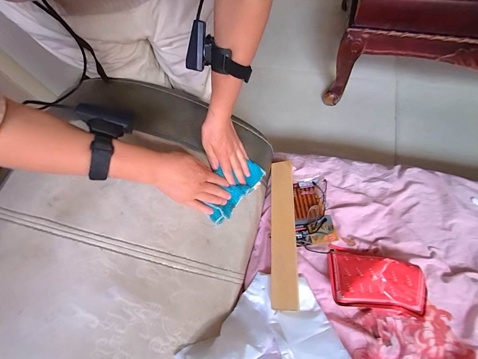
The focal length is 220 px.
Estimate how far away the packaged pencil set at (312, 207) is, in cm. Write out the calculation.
Edge pixels: (306, 178), (317, 244)
True span: about 16.1 cm
Span in pixels = sqrt((317 - 306)^2 + (244 - 178)^2) = 67 px
Distance from the camera = focal length * true span / span in pixels = 220 * 16.1 / 67 = 52.9 cm
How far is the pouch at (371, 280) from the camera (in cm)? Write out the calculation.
Edge pixels: (329, 273), (426, 288)
True span: about 19.1 cm
Span in pixels = sqrt((426 - 329)^2 + (288 - 273)^2) = 98 px
Distance from the camera = focal length * true span / span in pixels = 220 * 19.1 / 98 = 42.9 cm
